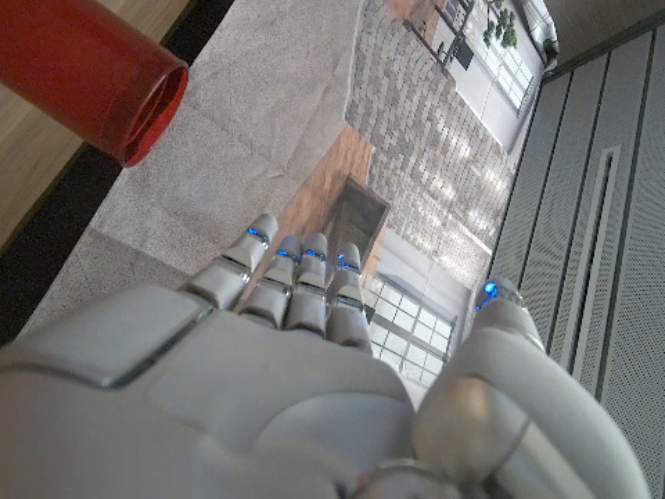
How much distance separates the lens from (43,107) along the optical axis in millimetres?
200

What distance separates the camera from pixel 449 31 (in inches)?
31.24

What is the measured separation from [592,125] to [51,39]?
2244mm

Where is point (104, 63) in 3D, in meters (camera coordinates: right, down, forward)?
(-0.127, -0.097, 0.190)

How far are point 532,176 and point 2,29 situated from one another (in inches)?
85.07

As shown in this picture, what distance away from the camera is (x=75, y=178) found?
499 millimetres

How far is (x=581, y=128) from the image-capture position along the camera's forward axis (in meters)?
1.671

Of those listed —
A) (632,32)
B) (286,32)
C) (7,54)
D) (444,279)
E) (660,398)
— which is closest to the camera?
(7,54)

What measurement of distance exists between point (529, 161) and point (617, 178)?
55.2 cm

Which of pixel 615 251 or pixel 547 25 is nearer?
pixel 547 25

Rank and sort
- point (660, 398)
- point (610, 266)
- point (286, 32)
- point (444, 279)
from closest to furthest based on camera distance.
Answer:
1. point (286, 32)
2. point (444, 279)
3. point (660, 398)
4. point (610, 266)

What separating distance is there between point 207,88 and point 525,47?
0.979 metres

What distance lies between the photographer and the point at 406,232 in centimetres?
70.9

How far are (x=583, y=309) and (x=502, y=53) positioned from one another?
1.041 m

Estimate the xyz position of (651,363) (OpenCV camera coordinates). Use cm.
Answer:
(113.0, 37.4, 96.3)

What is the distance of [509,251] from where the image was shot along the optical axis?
5.481 ft

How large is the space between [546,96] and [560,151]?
0.567 metres

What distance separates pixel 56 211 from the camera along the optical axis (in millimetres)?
487

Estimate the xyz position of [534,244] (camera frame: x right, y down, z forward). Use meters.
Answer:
(1.090, -0.024, 1.551)

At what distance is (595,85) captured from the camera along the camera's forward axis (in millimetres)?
1740

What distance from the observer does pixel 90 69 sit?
18.9cm

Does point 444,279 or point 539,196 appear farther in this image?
point 539,196

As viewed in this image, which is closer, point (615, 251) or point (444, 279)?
point (444, 279)
